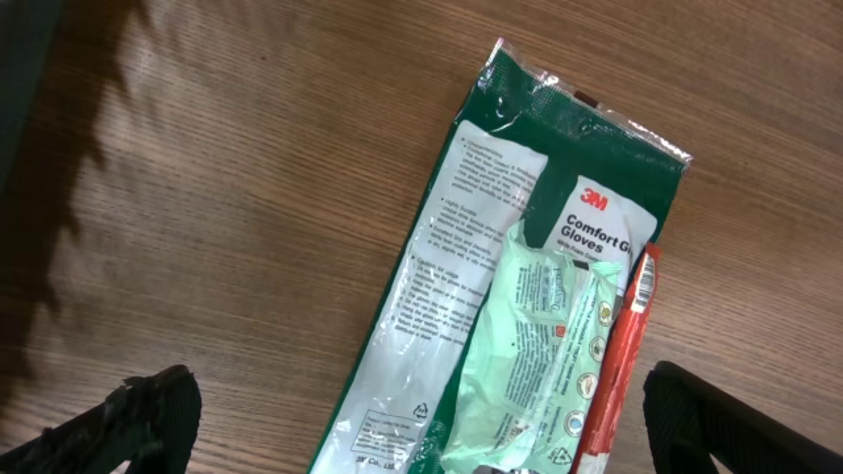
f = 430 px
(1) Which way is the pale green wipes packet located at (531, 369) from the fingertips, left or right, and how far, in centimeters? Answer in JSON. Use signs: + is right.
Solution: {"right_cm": 5.1}
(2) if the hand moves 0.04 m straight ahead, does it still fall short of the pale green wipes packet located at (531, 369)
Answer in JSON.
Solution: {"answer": true}
